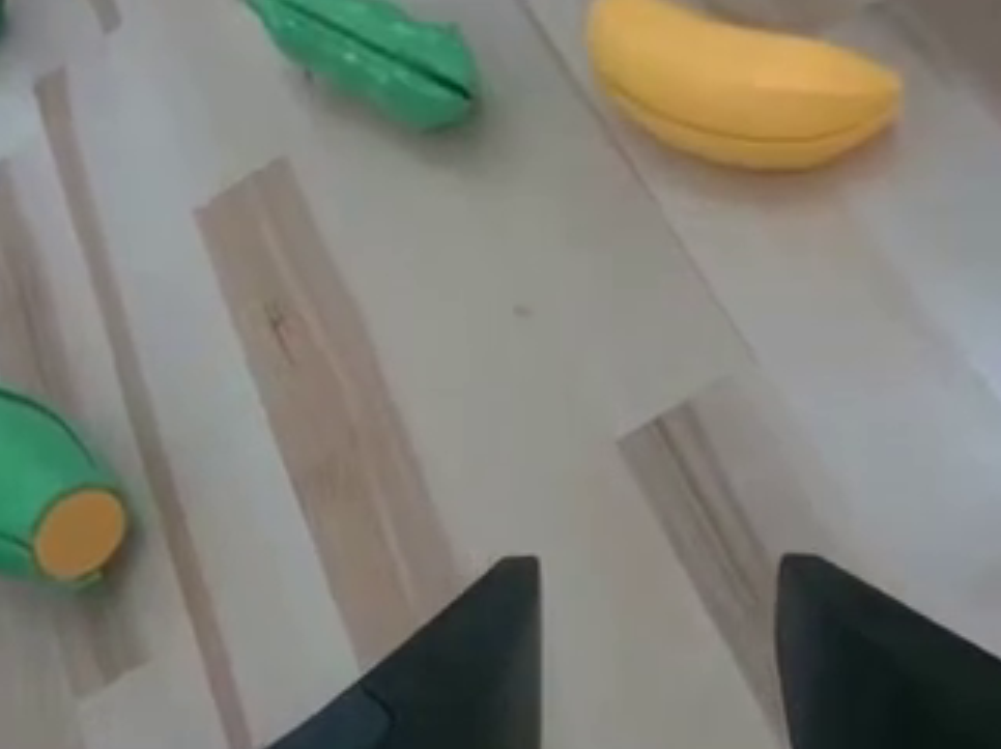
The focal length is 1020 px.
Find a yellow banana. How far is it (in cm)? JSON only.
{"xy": [766, 101], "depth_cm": 26.3}
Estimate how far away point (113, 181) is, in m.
0.362
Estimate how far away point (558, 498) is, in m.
0.276
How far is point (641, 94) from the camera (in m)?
0.279
